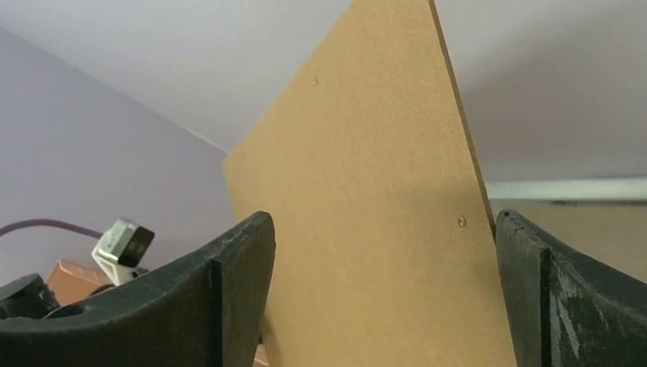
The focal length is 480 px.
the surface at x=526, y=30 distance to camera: 29 cm.
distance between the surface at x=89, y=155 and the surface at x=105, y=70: 14 cm.
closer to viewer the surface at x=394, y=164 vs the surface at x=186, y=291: The surface at x=186, y=291.
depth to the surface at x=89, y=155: 81 cm.
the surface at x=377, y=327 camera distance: 23 cm.
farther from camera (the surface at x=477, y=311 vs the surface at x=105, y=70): The surface at x=105, y=70.
